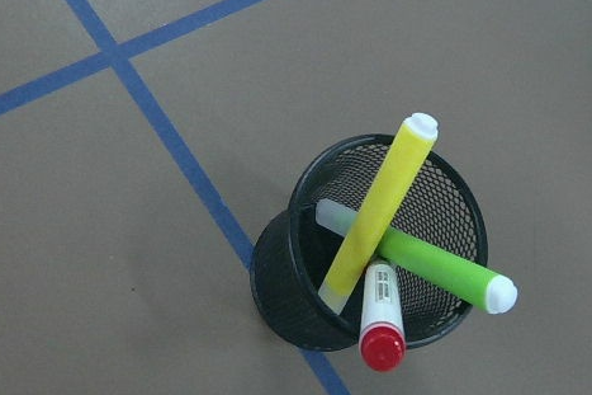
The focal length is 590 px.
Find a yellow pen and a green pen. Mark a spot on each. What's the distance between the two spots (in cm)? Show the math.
Yellow pen: at (417, 135), depth ≈ 24.0 cm
Green pen: at (487, 290), depth ≈ 22.8 cm
Offset in the image plane ≈ 6.6 cm
Depth offset = 24.0 - 22.8 = 1.2 cm
Straight-line distance = √(offset in the image plane² + depth offset²) = √(6.6² + 1.2²) = 6.7 cm
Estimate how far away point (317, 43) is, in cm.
37.5
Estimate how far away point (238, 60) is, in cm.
35.2
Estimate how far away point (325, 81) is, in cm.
36.8
